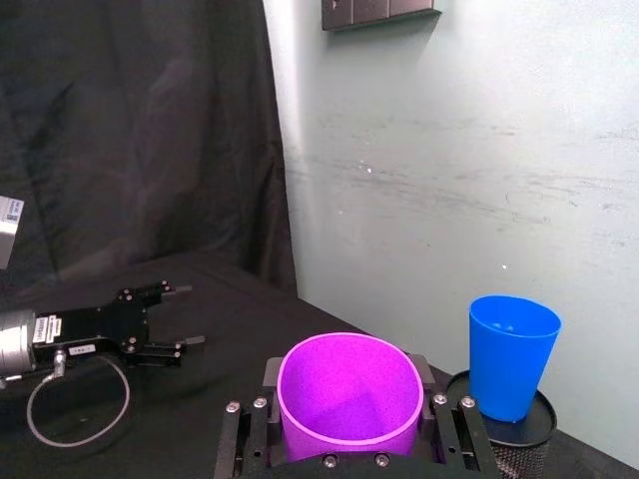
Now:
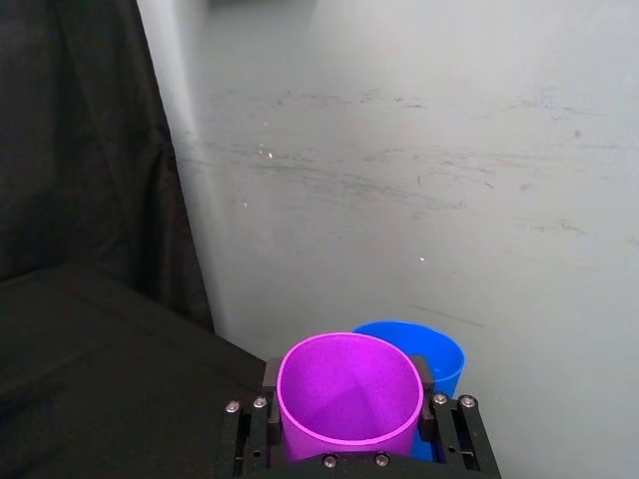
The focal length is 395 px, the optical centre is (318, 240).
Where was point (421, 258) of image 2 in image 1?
[503, 266]
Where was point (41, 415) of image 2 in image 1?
[210, 353]
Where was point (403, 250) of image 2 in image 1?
[487, 258]
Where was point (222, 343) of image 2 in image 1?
[335, 319]
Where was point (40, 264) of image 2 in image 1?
[177, 249]
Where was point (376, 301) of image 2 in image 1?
[457, 303]
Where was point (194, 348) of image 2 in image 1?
[313, 320]
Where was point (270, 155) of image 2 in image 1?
[368, 170]
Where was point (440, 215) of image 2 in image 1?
[525, 228]
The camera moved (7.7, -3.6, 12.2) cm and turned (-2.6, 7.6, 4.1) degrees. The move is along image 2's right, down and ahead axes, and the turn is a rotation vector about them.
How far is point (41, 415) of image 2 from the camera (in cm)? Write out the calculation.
In image 1: (210, 353)
Lens distortion: small
Corrected for the turn = (210, 353) rotated by (2.6, -7.6, -4.1) degrees = (161, 348)
Parallax in x = 161 - 41 = 120 px
Pixels from centre = 161 - 318 = -157 px
Depth = (focal length * move right - pixels from centre * move ahead) / parallax = (395 * 7.7 - (-157) * 12.2) / 120 = (3041.5 - (-1915.4)) / 120 = 4956.9 / 120 = 41.3 cm
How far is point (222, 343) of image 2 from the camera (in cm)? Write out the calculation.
In image 1: (335, 319)
Lens distortion: small
Corrected for the turn = (335, 319) rotated by (2.6, -7.6, -4.1) degrees = (288, 301)
Parallax in x = 288 - 222 = 66 px
Pixels from centre = 288 - 318 = -30 px
Depth = (focal length * move right - pixels from centre * move ahead) / parallax = (395 * 7.7 - (-30) * 12.2) / 66 = (3041.5 - (-366)) / 66 = 3407.5 / 66 = 51.6 cm
